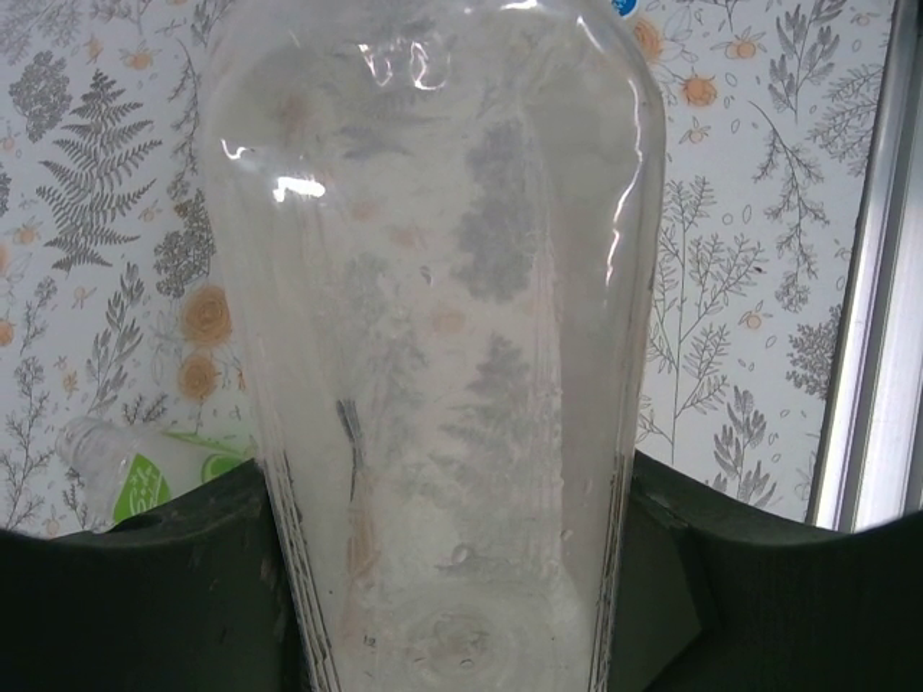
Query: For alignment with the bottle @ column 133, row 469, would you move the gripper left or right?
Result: left
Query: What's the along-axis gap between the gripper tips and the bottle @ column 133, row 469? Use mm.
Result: 62 millimeters
